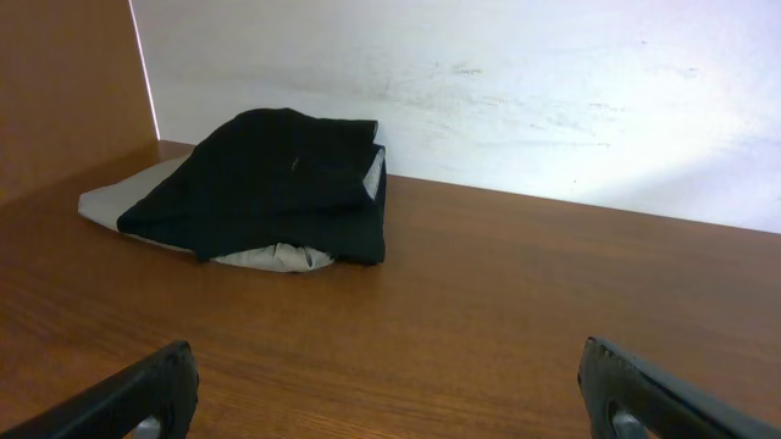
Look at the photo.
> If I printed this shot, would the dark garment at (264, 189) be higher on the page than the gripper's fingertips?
yes
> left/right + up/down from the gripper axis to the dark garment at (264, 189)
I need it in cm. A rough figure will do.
left 15; down 10
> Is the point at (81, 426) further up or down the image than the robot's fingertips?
down
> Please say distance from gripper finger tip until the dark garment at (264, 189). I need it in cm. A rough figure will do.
39
